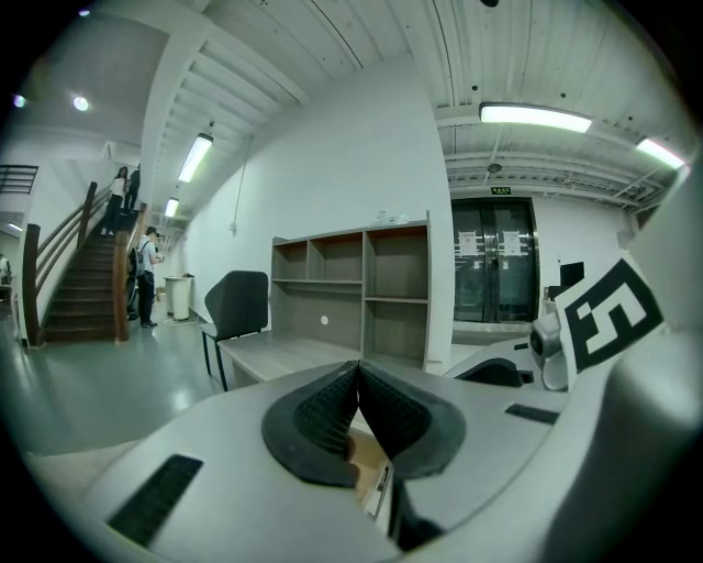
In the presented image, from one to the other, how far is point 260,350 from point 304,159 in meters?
1.247

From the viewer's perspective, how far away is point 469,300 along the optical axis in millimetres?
2714

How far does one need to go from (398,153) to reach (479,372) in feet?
3.100

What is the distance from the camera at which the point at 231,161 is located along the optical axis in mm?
1795

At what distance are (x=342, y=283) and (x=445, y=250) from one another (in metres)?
0.456

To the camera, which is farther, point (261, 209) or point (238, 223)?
point (238, 223)

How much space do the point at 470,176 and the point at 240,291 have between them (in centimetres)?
353.2

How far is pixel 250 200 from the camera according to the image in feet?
4.502

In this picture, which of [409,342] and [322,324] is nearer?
[409,342]

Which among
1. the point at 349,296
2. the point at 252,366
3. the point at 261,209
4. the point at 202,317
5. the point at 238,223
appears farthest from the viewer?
the point at 202,317

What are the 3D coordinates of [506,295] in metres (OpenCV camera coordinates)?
(2.818, 0.284, 2.380)

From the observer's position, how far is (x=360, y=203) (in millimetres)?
812

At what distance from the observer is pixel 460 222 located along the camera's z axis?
2756 millimetres

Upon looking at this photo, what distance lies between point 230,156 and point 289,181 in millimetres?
1835

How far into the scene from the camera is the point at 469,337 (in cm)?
228.3

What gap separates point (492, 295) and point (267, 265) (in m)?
3.505

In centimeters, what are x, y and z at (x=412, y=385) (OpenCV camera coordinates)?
(2.8, 5.0, 6.8)

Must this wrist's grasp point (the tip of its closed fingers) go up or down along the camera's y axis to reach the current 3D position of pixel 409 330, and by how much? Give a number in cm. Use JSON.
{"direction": "down", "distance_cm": 16.9}

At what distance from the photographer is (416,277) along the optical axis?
0.679m

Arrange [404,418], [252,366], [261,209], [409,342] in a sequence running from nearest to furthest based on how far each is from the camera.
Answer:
[404,418] < [252,366] < [409,342] < [261,209]

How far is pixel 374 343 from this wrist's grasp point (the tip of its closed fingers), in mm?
695

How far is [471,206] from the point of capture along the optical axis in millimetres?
2637

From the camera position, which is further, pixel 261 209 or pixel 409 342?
pixel 261 209

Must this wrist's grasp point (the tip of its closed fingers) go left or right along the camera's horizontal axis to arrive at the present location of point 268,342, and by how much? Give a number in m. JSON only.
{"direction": "left", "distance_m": 0.459}

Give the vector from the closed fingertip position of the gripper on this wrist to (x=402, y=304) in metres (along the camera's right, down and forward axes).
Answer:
(0.211, 0.053, 0.597)

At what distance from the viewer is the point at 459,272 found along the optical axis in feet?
9.179

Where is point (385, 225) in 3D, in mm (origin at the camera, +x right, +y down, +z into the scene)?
(126, -210, 624)
